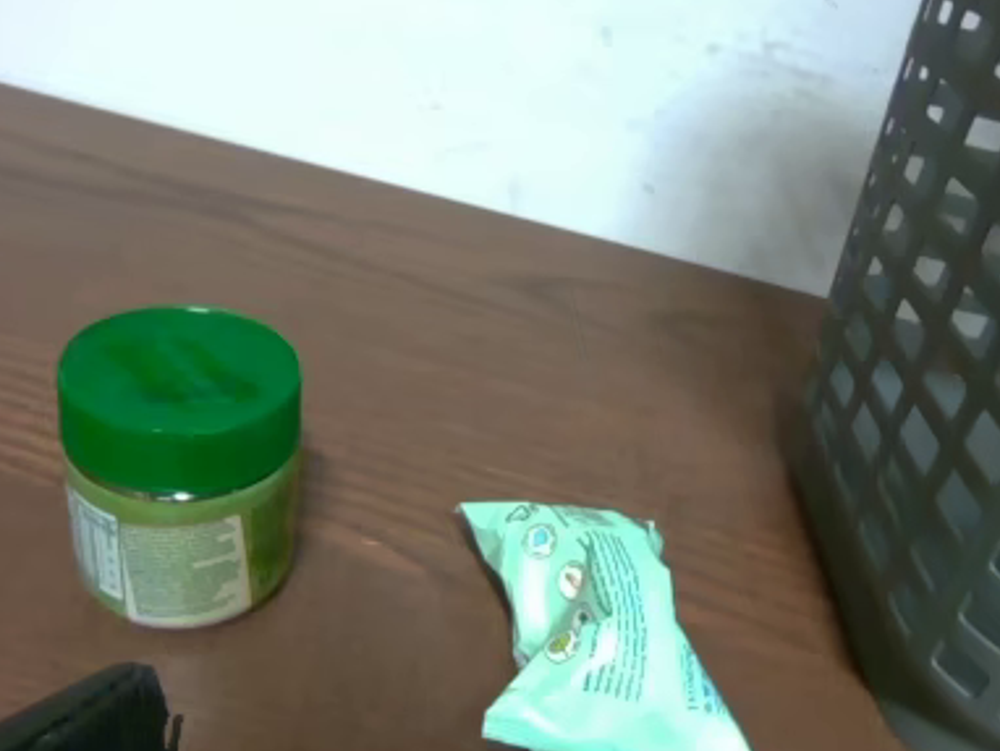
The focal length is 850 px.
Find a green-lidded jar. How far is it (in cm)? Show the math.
Position in the image: (179, 372)
Edge pixels: (179, 307), (179, 626)
Size in pixels = 626 - 307 = 319 px
Real size ≈ 9.9 cm
Distance from the camera = focal length * real size / size in pixels = 850 * 9.9 / 319 = 26.4 cm
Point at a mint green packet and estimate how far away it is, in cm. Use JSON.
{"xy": [608, 702], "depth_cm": 24.0}
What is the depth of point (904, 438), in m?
0.299
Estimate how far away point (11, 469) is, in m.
0.306
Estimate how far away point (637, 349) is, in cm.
49.2
